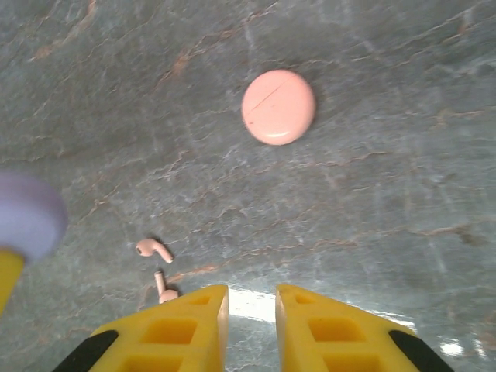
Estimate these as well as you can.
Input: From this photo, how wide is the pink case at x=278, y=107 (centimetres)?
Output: Approximately 4.9 cm.
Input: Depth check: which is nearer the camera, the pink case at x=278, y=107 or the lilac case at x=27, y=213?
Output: The lilac case.
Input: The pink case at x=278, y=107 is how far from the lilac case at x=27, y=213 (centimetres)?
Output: Approximately 14.5 cm.
